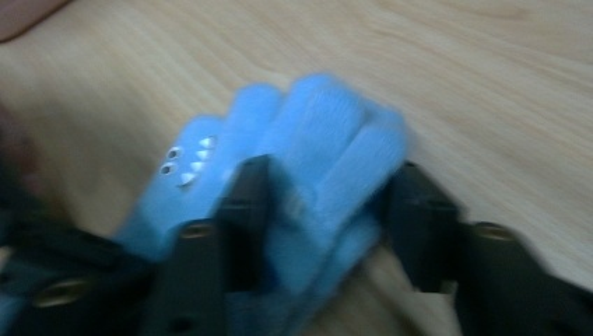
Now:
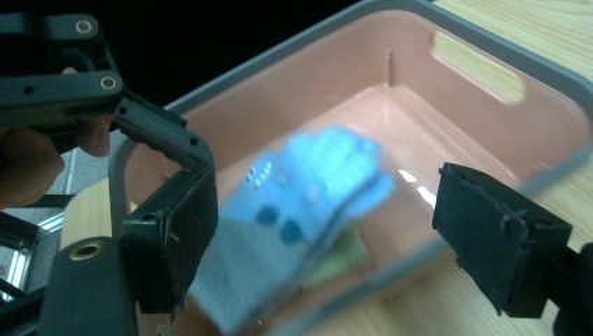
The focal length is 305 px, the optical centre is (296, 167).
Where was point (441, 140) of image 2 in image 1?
out of view
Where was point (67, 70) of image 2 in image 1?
moved
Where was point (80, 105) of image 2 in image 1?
moved
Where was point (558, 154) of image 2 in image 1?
out of view
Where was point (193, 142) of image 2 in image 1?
moved
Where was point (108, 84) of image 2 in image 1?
moved
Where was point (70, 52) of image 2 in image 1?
moved
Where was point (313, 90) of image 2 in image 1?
out of view
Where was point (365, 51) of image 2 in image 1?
out of view
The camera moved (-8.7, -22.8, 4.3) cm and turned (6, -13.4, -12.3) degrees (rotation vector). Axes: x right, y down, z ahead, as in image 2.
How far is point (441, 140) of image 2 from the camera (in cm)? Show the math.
Same point in image 1: out of view, so can't triangulate
Depth by eye ≈ 25.7 cm
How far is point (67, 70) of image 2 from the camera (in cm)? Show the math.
Same point in image 1: it moved, so can't triangulate
Depth by eye ≈ 12.5 cm
